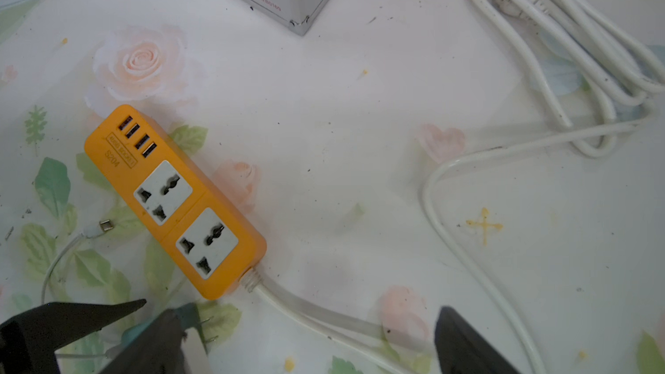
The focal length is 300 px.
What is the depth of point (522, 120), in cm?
24.5
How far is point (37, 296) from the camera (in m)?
0.237
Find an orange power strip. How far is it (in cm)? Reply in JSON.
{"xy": [213, 243], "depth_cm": 20.9}
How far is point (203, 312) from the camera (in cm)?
22.5
